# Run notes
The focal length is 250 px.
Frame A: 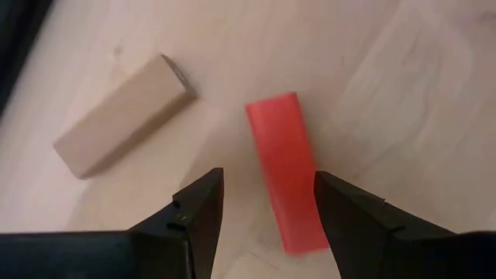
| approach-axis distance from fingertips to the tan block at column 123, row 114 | 0.023 metres |
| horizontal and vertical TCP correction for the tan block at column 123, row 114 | left by 0.073 metres / up by 0.026 metres |
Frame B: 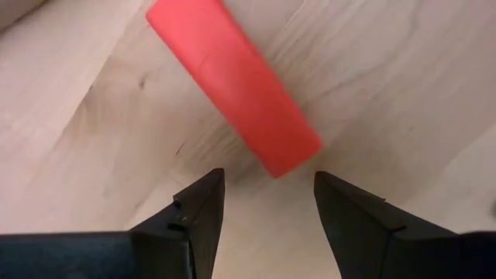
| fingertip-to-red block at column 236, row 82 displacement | left by 0.015 metres / up by 0.045 metres / back by 0.005 metres |
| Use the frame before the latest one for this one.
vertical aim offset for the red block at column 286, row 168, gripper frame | up by 0.004 metres |
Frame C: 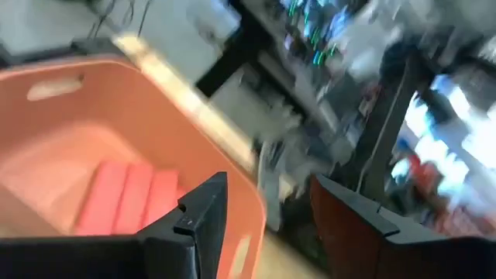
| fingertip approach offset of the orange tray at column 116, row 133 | 0.151 metres |
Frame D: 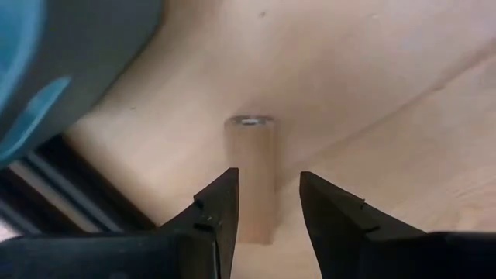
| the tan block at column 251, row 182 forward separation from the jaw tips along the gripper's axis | 0.024 metres |
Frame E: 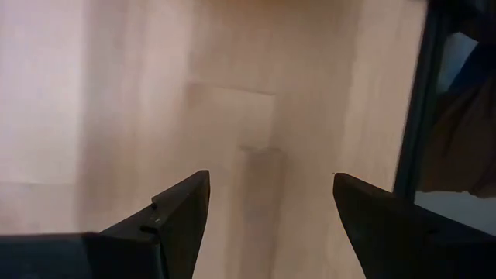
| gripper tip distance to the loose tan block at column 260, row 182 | 0.036 metres |
